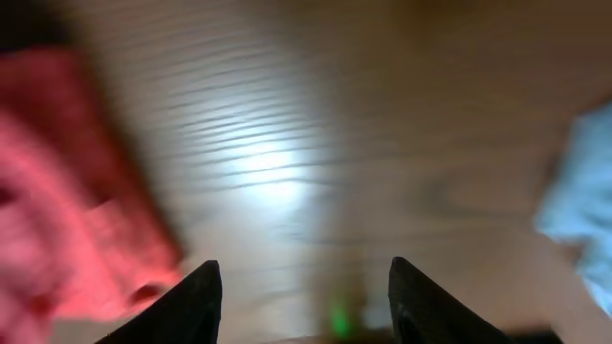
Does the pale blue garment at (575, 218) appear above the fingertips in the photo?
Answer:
yes
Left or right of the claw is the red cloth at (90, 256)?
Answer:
left
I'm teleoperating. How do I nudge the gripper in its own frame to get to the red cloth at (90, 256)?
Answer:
left: 12.3 cm, then down: 4.7 cm, then forward: 6.7 cm
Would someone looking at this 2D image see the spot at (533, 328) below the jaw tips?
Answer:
yes
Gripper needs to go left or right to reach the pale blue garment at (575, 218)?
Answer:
right
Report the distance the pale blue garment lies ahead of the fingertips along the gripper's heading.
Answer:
about 9.5 cm
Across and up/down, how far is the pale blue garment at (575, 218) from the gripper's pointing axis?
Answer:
right: 17.2 cm, then down: 3.8 cm
